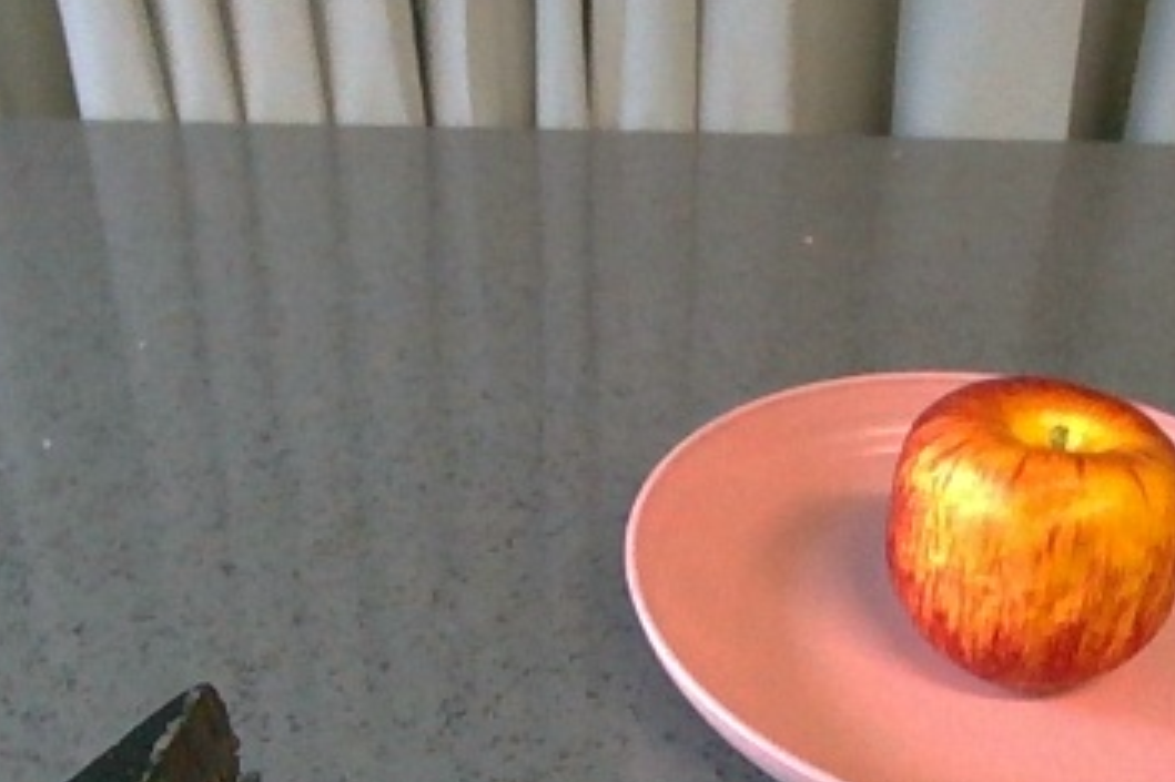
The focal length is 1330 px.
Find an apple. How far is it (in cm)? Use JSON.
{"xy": [1043, 530], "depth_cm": 28.9}
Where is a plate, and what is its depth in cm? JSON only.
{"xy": [753, 574], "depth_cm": 36.0}
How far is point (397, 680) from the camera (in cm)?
33.1
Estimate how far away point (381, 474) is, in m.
0.42
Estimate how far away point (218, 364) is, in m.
0.48
